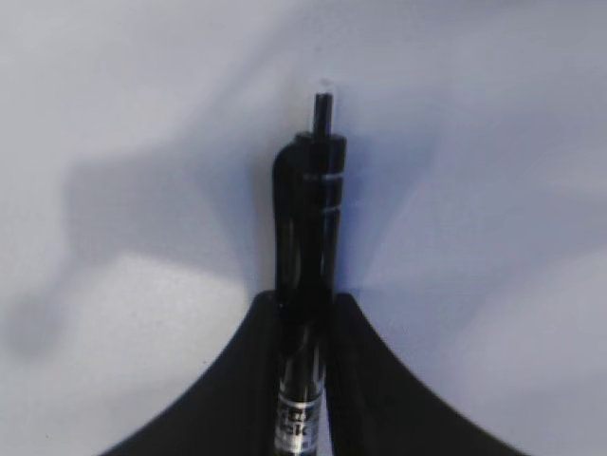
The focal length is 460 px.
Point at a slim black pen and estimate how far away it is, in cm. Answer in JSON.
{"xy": [308, 166], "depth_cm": 10.0}
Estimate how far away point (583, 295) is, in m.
0.124
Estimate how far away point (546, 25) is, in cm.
10.6
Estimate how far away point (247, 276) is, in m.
0.119
